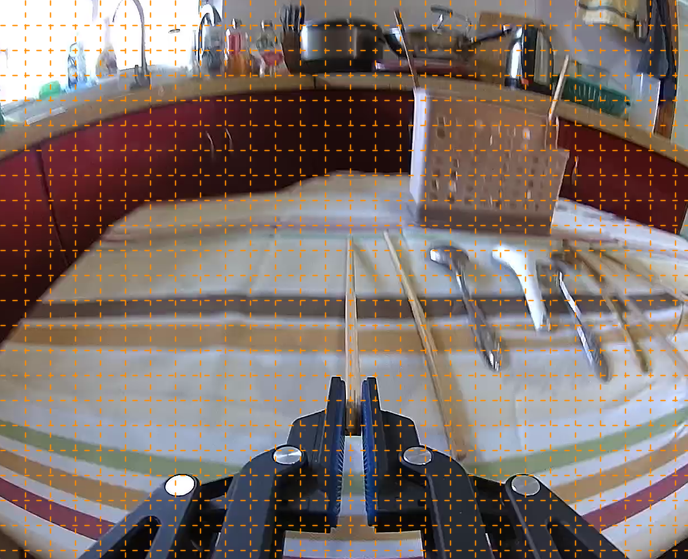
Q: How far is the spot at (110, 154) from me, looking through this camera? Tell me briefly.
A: 48.7 cm or so.
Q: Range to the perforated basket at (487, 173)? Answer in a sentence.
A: It's roughly 32.8 cm from the lens.
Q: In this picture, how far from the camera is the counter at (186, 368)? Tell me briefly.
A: 18.6 cm, roughly.
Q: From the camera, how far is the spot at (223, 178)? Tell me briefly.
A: Maybe 74.9 cm.
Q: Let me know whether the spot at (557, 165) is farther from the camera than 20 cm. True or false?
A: True
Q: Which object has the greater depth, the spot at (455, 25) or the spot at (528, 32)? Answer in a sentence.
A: That's the spot at (455, 25).
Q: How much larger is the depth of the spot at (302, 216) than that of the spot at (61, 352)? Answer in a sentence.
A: It's 19.1 cm deeper.
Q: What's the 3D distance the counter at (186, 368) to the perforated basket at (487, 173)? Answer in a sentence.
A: That's roughly 32.7 cm.
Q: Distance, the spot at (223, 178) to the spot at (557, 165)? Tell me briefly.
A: Best guess: 68.2 cm.
